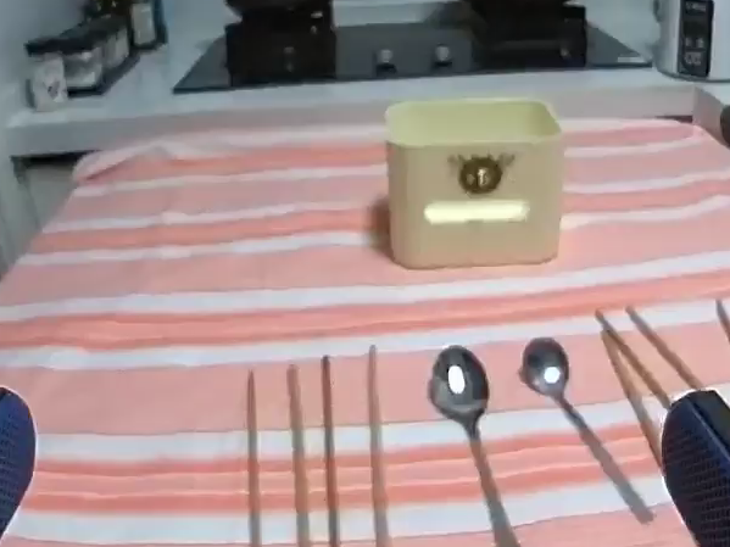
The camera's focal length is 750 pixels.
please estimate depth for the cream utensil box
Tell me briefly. 66.5 centimeters from the camera.
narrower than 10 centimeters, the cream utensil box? no
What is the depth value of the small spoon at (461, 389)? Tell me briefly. Close to 51.3 centimeters.
